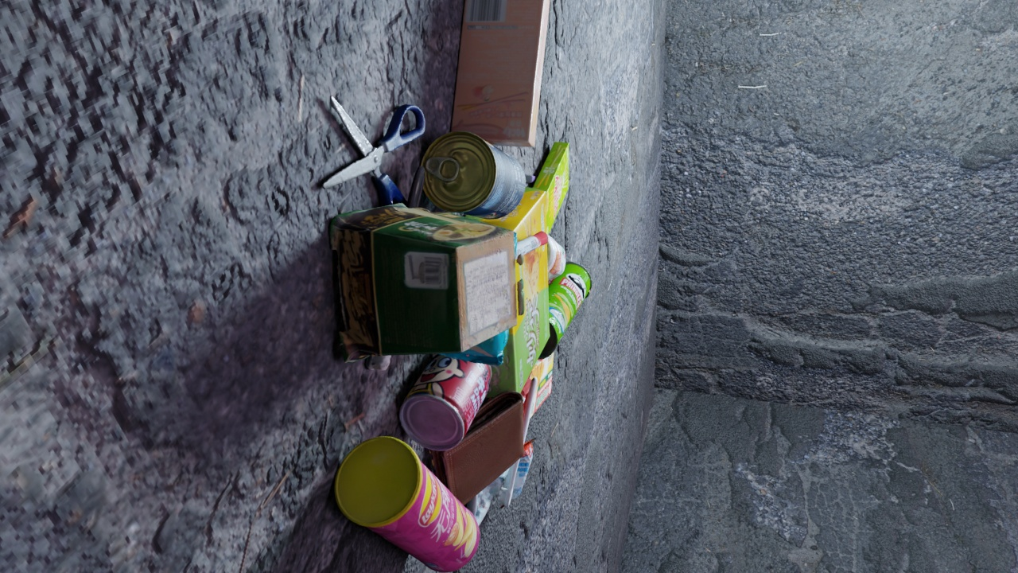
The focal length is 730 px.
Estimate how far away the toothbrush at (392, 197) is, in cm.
62.4
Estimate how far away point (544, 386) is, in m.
1.107
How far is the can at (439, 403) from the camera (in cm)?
71.5
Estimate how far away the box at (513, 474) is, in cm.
95.6
